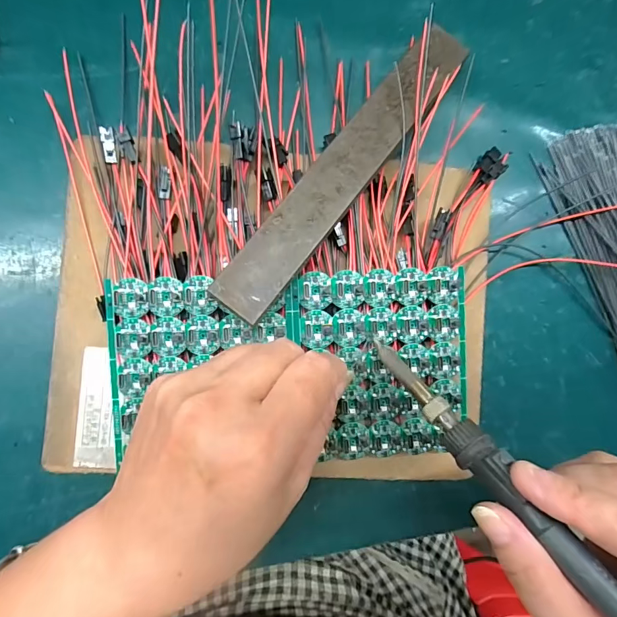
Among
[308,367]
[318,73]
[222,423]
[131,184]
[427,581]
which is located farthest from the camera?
[427,581]

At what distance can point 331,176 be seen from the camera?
0.711 ft

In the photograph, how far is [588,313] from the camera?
261 millimetres

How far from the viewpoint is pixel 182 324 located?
0.721ft

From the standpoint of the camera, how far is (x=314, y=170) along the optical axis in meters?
0.216

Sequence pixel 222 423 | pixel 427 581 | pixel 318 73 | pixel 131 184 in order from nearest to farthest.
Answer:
1. pixel 222 423
2. pixel 131 184
3. pixel 318 73
4. pixel 427 581

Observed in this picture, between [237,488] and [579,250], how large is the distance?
26.0cm

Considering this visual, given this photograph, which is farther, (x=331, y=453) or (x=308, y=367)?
(x=331, y=453)

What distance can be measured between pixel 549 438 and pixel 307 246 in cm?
20.0

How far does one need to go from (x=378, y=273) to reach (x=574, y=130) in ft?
0.566

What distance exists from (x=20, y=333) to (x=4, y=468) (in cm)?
7.7

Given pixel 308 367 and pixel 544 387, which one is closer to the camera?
pixel 308 367

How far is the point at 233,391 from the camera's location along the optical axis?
146 mm

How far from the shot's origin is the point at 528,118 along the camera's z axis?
0.263 m

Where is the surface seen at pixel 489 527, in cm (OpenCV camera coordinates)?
(7.3, 8.9, 16.1)

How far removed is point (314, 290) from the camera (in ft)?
0.738

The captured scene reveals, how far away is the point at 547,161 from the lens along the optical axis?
0.263m

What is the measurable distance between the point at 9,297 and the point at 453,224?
265 mm

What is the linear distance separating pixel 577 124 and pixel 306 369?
257 mm

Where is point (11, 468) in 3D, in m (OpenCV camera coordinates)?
(-0.168, 0.091, 0.225)

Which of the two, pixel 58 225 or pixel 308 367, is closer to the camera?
pixel 308 367

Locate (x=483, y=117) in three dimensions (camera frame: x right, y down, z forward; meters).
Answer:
(0.115, -0.125, 0.260)

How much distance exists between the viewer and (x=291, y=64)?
0.247 meters
